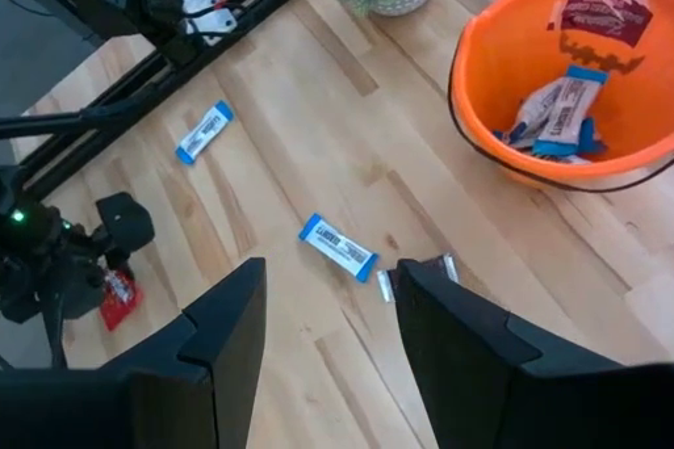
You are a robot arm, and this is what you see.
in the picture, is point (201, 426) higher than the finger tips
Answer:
No.
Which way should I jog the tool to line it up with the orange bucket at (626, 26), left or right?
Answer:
To reach the orange bucket at (626, 26), the hand has to go right.
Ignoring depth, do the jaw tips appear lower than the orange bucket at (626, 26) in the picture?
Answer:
Yes.
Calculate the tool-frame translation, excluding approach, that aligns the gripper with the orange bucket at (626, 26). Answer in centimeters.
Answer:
To line the gripper up with the orange bucket at (626, 26) in its own frame, it should move 24.9 cm right and 7.3 cm up.
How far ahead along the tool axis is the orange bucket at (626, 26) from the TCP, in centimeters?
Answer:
Ignoring sideways offset, the orange bucket at (626, 26) is ahead of the fingertips along the gripper's pointing direction by 27.3 cm.
